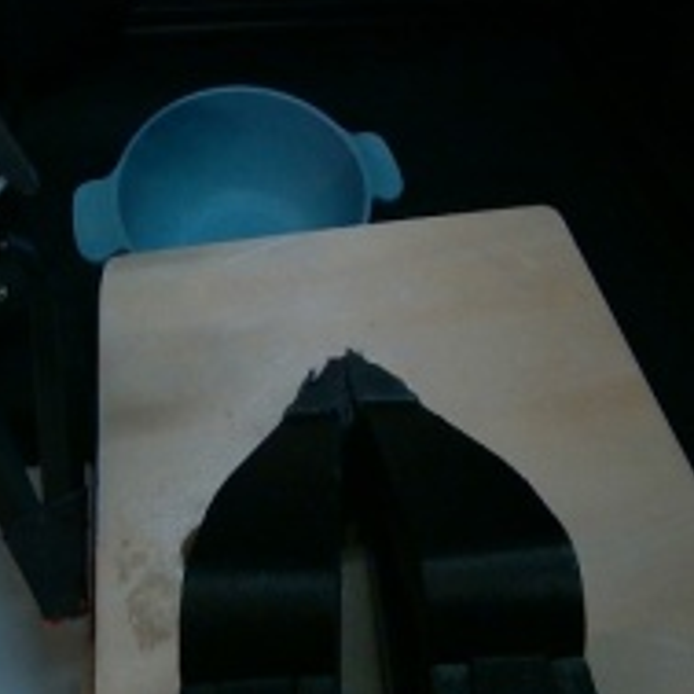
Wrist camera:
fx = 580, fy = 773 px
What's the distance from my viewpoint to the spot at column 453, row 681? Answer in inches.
2.9in.
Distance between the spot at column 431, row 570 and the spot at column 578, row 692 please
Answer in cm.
2.0cm.
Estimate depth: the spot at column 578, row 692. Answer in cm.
7.2cm.
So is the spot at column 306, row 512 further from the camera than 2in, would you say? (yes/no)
Yes.
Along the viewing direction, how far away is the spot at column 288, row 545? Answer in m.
0.078m.
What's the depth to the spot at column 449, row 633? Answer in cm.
7.3cm.
